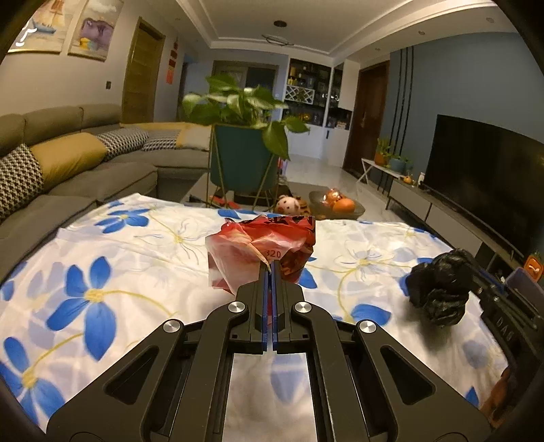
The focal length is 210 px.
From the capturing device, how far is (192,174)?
130.4cm

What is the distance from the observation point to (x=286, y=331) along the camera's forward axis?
7.1 centimetres

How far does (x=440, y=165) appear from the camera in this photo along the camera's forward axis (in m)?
1.513

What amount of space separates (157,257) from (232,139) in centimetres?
30.4

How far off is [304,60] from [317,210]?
15.324 feet

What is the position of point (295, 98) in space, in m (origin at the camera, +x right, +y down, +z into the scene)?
(0.576, -2.712, 4.177)

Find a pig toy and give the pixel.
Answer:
(287, 205)

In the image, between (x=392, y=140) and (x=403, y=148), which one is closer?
(x=403, y=148)

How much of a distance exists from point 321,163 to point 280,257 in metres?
4.367

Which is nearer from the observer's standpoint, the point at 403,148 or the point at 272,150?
the point at 272,150

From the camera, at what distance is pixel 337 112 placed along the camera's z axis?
4.037 meters

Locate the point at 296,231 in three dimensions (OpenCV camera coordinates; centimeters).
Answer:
(1.6, 0.8, 12.4)

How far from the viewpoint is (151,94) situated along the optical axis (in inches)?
93.90

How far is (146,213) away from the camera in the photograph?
0.911ft

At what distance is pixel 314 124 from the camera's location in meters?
4.414

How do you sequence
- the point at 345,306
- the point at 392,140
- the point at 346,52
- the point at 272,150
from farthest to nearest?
the point at 346,52, the point at 392,140, the point at 272,150, the point at 345,306

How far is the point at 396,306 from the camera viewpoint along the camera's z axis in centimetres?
18.2

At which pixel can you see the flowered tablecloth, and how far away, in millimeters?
(102, 258), 162 millimeters

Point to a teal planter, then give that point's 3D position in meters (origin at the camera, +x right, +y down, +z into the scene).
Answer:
(241, 163), at (-0.062, -0.117, 0.442)

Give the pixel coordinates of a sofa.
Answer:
(68,163)

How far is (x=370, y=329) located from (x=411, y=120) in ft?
9.909
